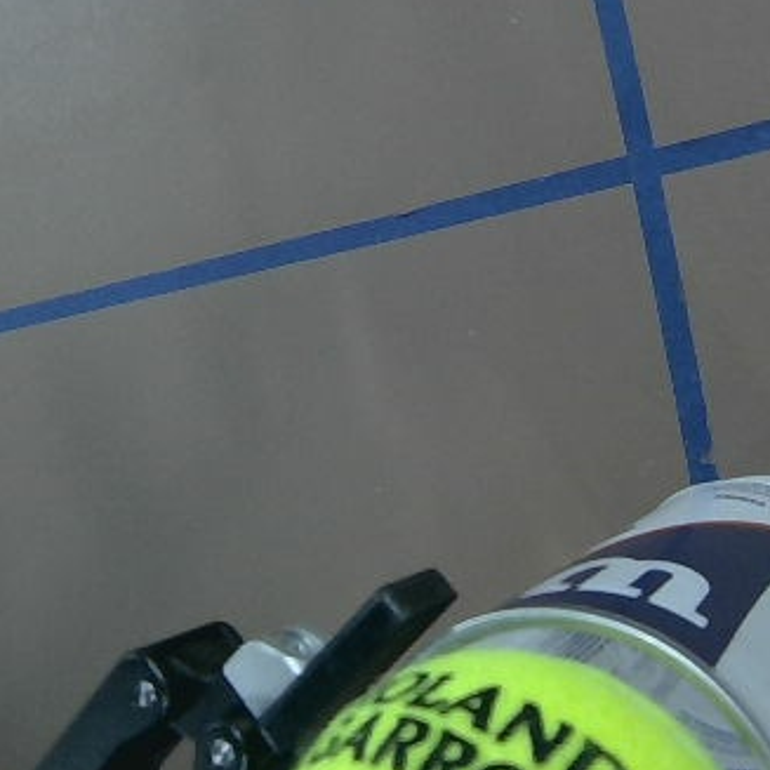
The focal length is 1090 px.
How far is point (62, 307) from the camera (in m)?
0.501
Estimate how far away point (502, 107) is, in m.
0.406
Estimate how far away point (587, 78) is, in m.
0.392
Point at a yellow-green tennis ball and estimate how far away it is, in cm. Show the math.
Location: (472, 742)
Endpoints: (314, 742), (698, 742)
Span in the image = 698 - 314 = 384 px
Actual span ≈ 4.8 cm
Depth = focal length × actual span / span in the image = 1090 × 4.8 / 384 = 13.6 cm
